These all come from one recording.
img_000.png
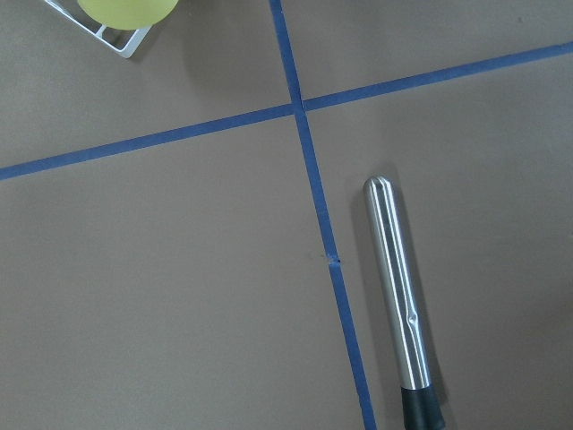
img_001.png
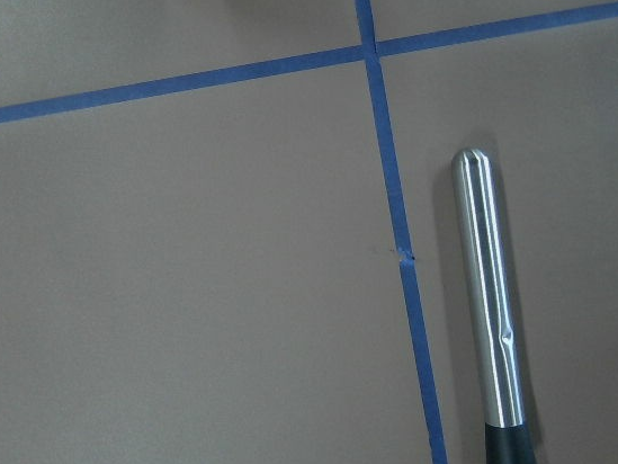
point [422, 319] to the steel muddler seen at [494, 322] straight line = 4.5 cm.
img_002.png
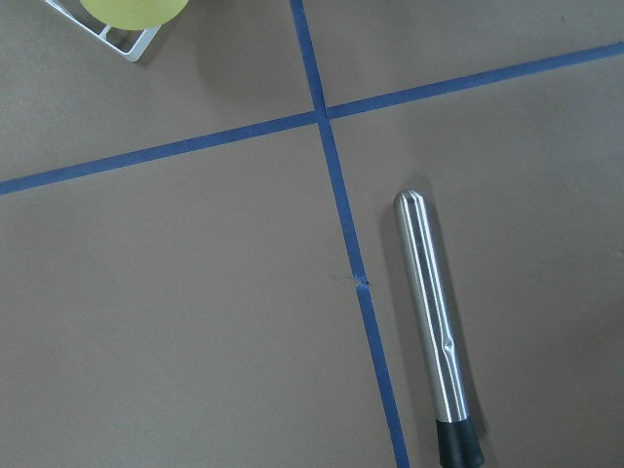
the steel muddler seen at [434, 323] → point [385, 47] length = 21.9 cm.
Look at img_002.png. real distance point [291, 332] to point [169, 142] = 17.9 cm.
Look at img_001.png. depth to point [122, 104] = 34.8 cm.
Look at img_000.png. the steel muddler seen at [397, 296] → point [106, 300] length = 24.9 cm.
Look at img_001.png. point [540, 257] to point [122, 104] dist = 29.3 cm.
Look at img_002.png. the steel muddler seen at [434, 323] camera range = 34.3 cm.
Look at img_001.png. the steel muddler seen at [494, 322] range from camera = 32.7 cm.
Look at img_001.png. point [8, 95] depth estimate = 35.0 cm.
